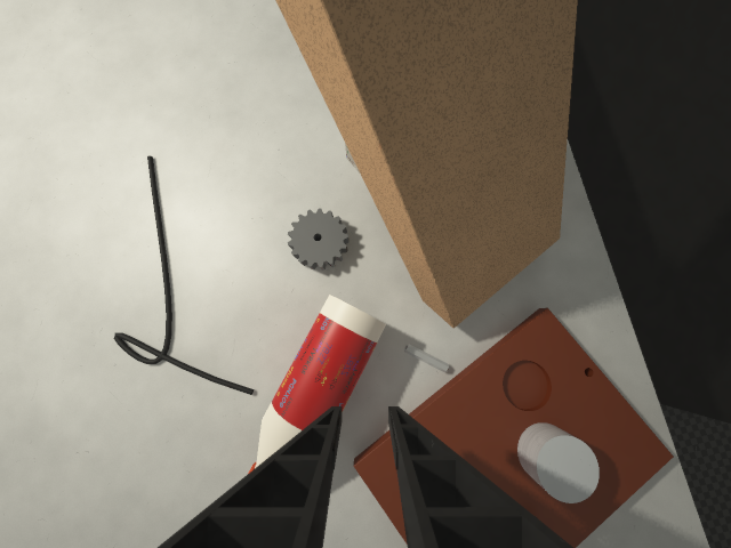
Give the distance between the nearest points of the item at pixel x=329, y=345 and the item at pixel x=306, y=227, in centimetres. 2.6
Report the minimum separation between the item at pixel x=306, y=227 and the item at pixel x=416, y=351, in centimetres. 8.9
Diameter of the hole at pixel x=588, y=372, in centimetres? 0.7
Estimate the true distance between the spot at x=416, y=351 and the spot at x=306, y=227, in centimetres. 13.5
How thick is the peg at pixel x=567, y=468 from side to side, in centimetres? 4.1
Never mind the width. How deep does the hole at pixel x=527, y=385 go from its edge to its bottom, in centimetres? 0.6
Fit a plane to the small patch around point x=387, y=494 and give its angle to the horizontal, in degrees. 0
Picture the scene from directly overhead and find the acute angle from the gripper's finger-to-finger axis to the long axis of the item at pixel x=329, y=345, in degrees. 62
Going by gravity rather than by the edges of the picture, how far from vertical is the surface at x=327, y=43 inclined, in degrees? 0
